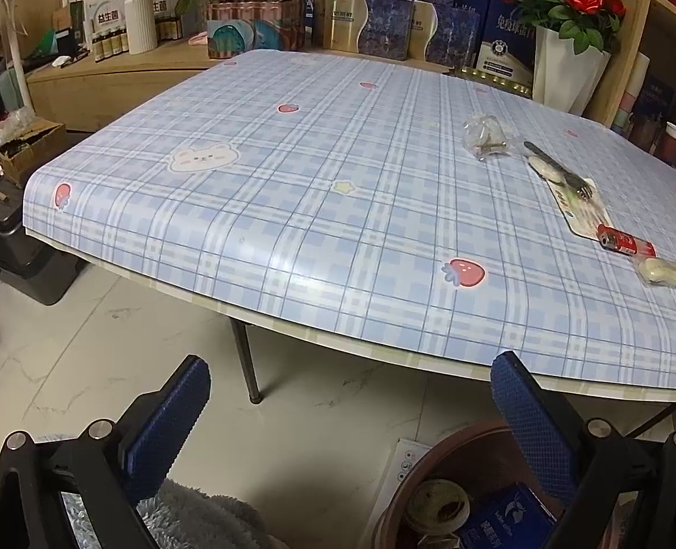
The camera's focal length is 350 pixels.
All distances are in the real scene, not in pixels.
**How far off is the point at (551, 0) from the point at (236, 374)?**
That's roughly 96.8 centimetres.

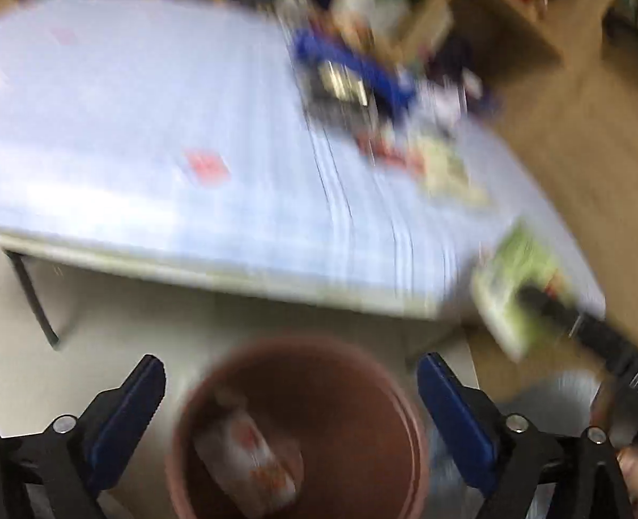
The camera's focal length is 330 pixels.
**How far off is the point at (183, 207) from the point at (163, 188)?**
That's roughly 1.7 centimetres.

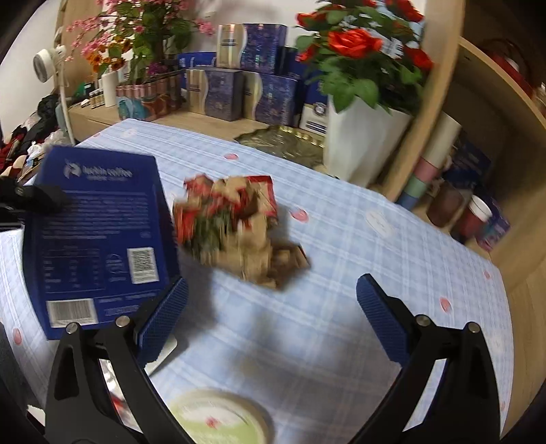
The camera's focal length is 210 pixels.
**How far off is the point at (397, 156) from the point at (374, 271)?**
That's roughly 25.0 centimetres.

